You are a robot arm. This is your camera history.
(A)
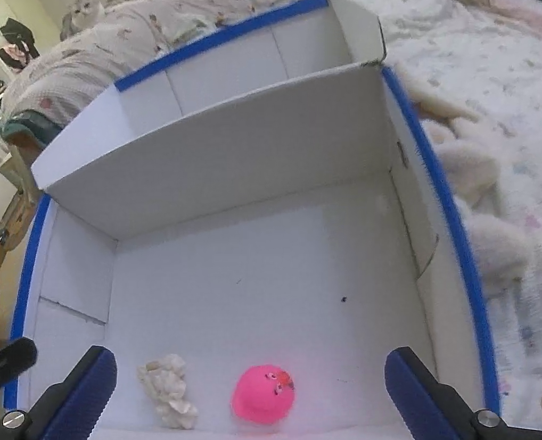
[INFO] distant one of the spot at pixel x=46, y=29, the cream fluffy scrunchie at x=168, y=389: spot at pixel x=46, y=29
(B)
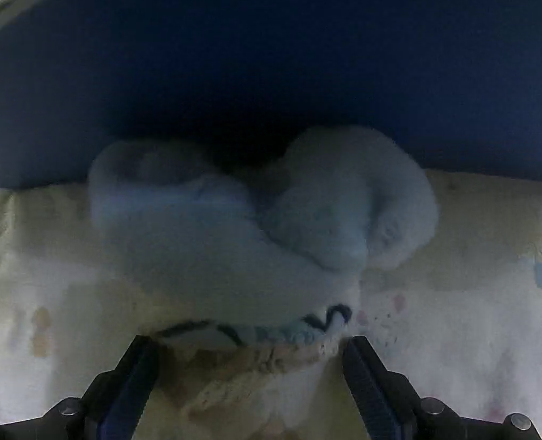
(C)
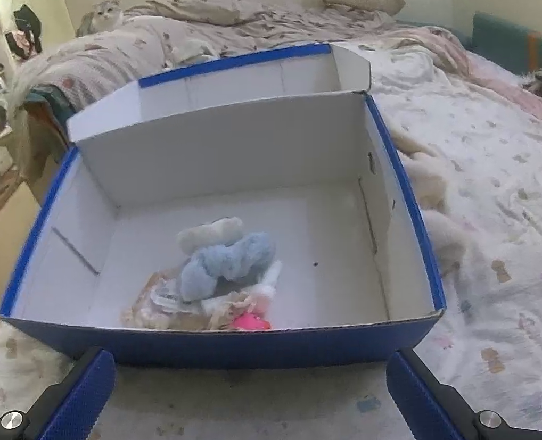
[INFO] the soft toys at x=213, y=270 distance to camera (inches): 11
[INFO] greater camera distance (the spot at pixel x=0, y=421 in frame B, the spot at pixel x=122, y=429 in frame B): spot at pixel x=0, y=421 in frame B
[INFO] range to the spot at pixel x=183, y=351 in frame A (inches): 11
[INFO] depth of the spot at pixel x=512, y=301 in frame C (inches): 10
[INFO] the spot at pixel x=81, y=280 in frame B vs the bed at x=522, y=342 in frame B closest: bed at x=522, y=342 in frame B
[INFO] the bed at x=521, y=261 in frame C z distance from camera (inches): 11
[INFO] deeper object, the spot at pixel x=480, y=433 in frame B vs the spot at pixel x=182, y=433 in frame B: spot at pixel x=182, y=433 in frame B
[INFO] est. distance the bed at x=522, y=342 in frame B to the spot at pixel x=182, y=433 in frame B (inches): 5
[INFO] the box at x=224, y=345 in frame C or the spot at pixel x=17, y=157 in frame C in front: box at x=224, y=345 in frame C
